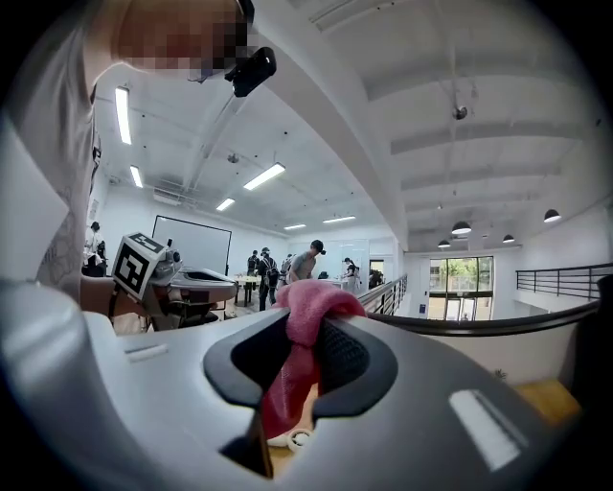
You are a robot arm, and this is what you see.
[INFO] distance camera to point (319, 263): 229.8 in
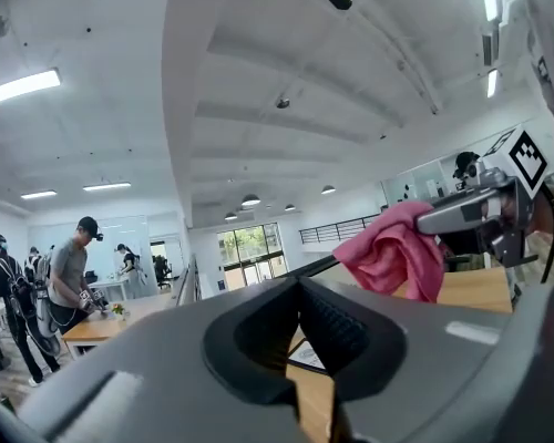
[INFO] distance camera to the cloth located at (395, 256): 6.9 in
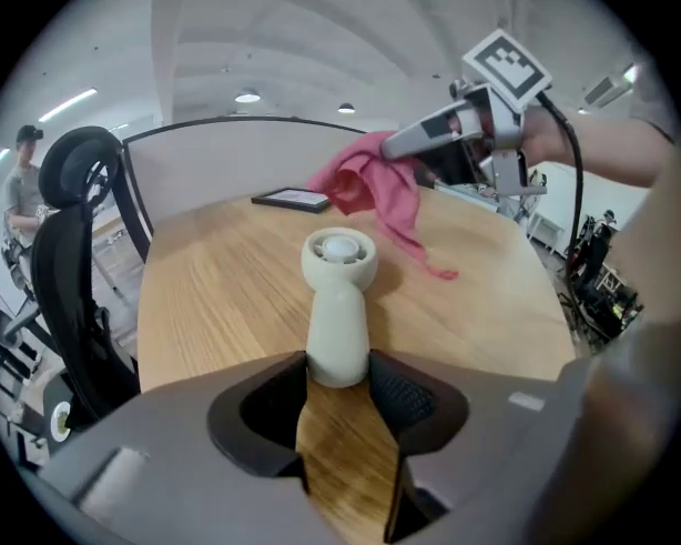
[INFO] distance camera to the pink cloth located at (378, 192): 7.2 in
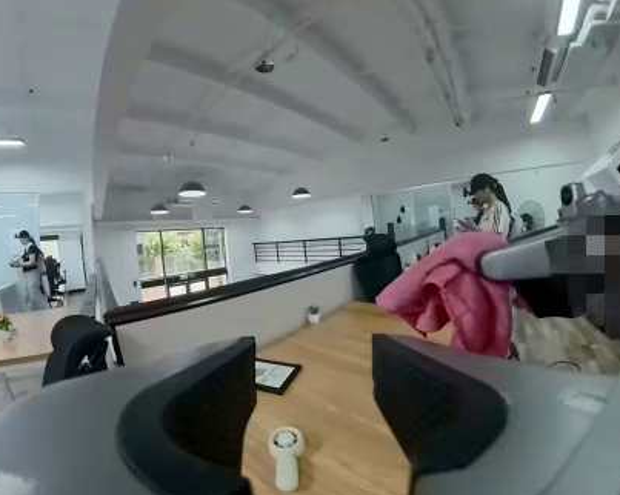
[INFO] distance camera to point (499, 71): 98.9 in
